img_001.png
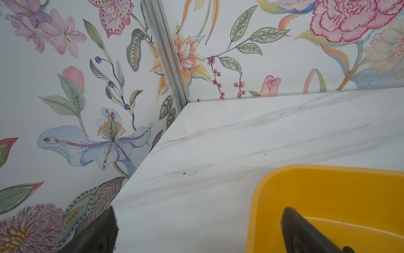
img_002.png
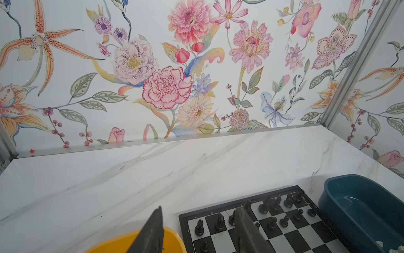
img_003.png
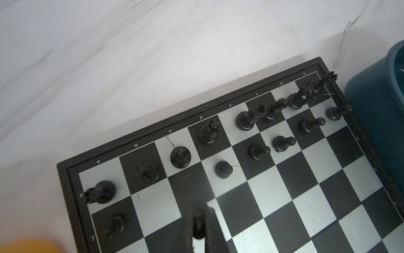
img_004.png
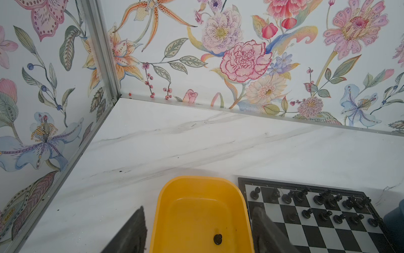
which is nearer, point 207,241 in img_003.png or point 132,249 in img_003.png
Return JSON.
{"value": "point 207,241 in img_003.png"}

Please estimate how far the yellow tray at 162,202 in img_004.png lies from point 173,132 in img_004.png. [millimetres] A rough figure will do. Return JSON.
{"value_mm": 227}

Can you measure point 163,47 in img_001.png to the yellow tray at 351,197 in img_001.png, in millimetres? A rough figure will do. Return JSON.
{"value_mm": 498}

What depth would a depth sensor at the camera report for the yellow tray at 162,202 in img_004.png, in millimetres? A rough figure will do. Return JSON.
{"value_mm": 309}

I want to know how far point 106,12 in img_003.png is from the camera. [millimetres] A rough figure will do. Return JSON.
{"value_mm": 216}

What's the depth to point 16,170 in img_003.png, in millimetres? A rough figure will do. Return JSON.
{"value_mm": 164}

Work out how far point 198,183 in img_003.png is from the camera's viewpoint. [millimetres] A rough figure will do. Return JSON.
{"value_mm": 166}

